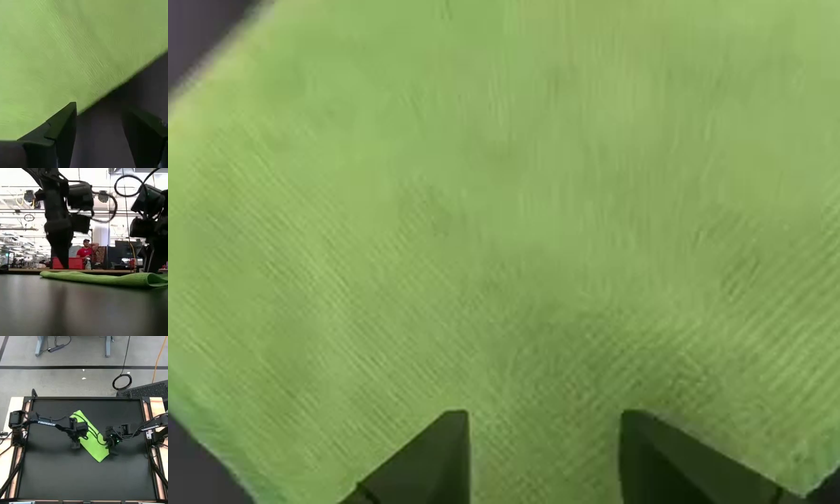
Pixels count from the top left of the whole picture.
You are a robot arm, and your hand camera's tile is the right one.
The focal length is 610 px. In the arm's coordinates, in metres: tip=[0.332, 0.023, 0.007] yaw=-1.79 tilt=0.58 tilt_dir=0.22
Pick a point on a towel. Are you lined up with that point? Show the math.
Towel: pixel (601, 235)
Where the gripper would land: (569, 435)
Gap right in the picture ≈ 0.008 m
Gap up in the picture ≈ 0.044 m
Picture right, in the arm's axes = (cos(yaw), sin(yaw)) = (cos(-1.79), sin(-1.79)) = (-0.217, -0.976)
Picture up, in the arm's axes = (-sin(yaw), cos(yaw)) = (0.976, -0.217)
Move = gap right * picture right + gap up * picture up = 0.008 * (-0.217, -0.976) + 0.044 * (0.976, -0.217) = (0.041, -0.017) m
New position = tip + move = (0.332, 0.023) + (0.041, -0.017) = (0.373, 0.006) m
Distance to move = sqrt(0.041^2 + (-0.017)^2) = 0.044 m
Lined up (within 0.02 m)? 0.044 >= 0.02, so no
